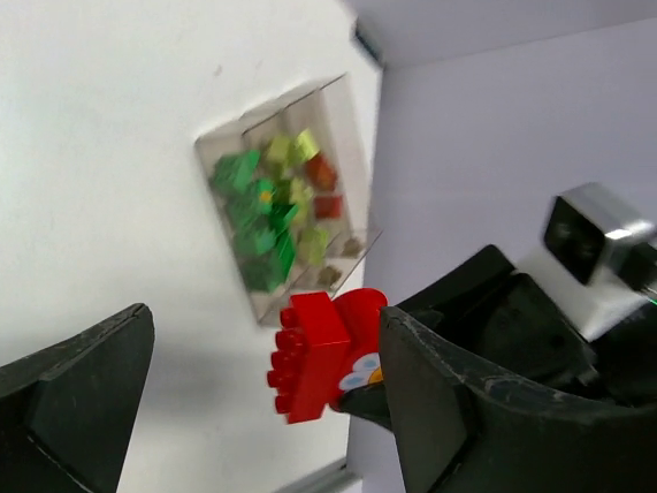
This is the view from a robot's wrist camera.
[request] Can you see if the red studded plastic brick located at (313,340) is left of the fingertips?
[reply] no
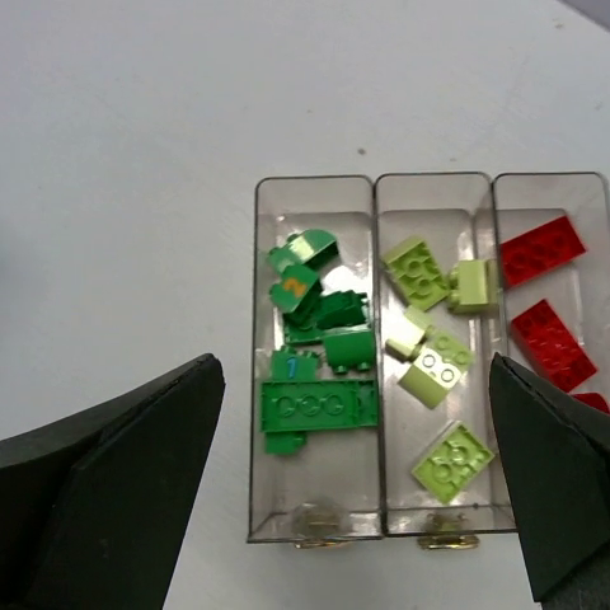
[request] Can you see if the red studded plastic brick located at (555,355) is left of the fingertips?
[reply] no
